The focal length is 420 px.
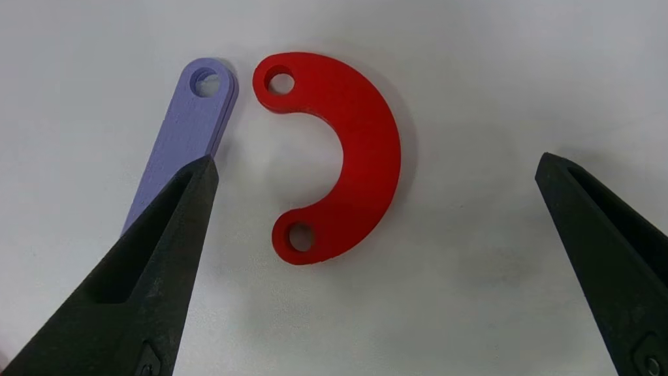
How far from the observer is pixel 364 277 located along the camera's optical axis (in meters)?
0.140

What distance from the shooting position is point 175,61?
155 mm

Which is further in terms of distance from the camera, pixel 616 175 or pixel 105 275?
pixel 616 175

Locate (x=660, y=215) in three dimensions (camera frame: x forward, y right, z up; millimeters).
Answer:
(129, 104, -9)

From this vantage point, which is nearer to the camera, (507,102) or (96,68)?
(507,102)

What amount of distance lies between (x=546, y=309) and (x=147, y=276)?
0.383 feet

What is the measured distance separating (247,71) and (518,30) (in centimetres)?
9.4

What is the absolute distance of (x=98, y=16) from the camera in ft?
0.527

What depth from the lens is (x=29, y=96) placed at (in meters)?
0.162

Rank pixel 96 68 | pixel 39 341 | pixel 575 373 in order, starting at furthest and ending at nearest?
pixel 96 68 > pixel 575 373 > pixel 39 341

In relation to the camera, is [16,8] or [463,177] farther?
[16,8]

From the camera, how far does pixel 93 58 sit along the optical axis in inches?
6.28

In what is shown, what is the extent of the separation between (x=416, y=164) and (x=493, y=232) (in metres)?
0.033

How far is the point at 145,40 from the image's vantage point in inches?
6.19

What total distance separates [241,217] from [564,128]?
11.2 centimetres

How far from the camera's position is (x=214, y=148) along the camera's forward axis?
145 mm

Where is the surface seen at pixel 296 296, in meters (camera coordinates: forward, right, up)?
(0.143, -0.013, -0.037)

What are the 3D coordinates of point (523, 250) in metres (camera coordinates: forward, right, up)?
(0.134, 0.061, -0.020)

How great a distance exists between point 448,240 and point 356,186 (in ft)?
0.116

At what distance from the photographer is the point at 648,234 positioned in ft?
0.275

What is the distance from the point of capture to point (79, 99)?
0.159 meters

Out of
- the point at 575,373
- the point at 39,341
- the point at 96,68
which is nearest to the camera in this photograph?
the point at 39,341
